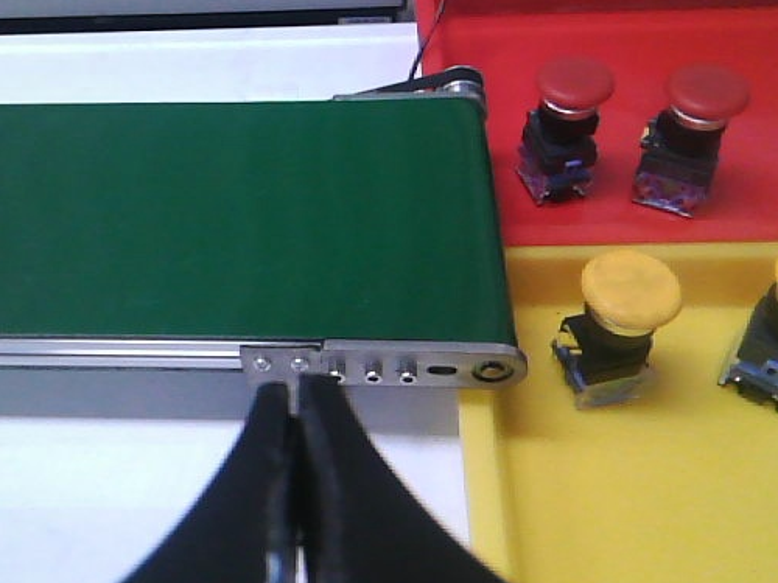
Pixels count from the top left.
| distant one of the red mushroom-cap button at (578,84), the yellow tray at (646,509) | The red mushroom-cap button |
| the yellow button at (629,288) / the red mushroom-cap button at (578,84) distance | 0.12 m |
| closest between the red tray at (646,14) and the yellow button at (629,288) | The yellow button |
